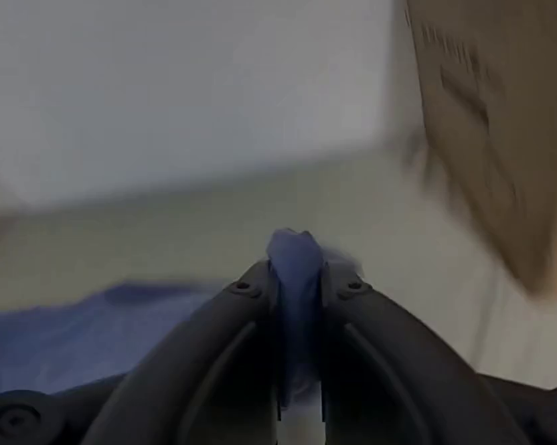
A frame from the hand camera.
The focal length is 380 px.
By my estimate, the spot at (169, 74) is 34 inches from the camera.
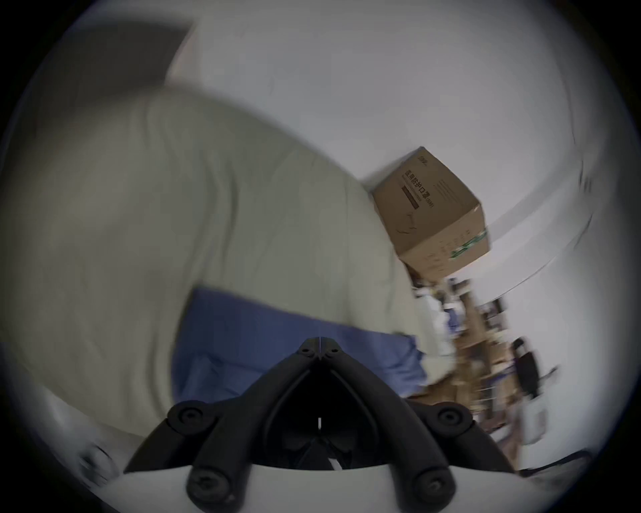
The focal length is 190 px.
By my estimate, the spot at (319, 192) is 23 inches from the camera.
